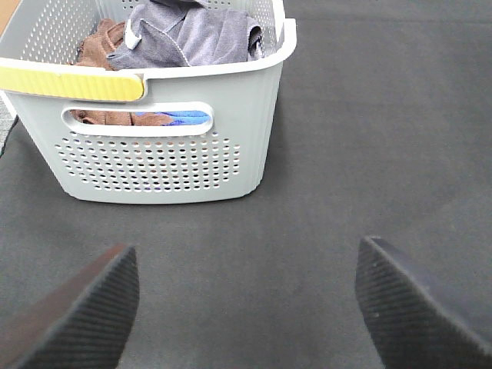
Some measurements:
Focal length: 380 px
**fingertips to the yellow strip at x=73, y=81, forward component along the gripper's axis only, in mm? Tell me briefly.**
184 millimetres forward.

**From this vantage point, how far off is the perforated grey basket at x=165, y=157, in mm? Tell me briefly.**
The depth is 367 millimetres.

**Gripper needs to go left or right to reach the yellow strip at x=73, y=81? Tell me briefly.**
That's left.

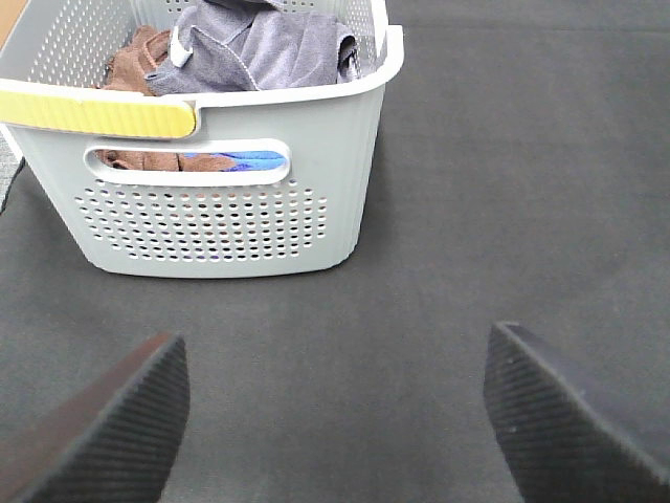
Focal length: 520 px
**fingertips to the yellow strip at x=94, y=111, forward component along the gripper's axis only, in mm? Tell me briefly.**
184 millimetres forward.

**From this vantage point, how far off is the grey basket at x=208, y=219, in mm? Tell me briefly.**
The depth is 370 millimetres.

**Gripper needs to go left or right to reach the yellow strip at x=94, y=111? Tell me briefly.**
That's left.

